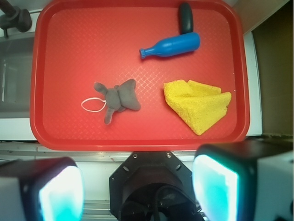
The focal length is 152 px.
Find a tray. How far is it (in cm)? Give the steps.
Location: (69, 37)
Opposite edges: (31, 75), (246, 75)
Apparent span = 246 - 31 = 215 px
Actual span ≈ 41.4 cm
Depth = focal length × actual span / apparent span = 152 × 41.4 / 215 = 29.3 cm
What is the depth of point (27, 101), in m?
0.288
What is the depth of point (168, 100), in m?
0.261
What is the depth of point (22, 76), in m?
0.291
